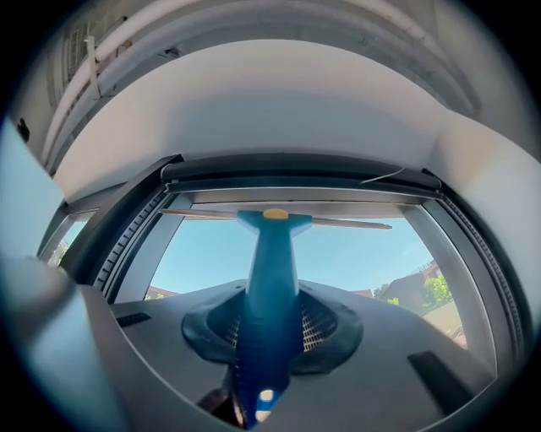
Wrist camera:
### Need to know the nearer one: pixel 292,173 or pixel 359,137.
pixel 292,173

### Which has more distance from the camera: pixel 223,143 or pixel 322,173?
pixel 223,143

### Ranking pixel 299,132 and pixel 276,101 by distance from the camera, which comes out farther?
pixel 299,132

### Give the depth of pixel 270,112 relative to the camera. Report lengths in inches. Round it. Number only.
9

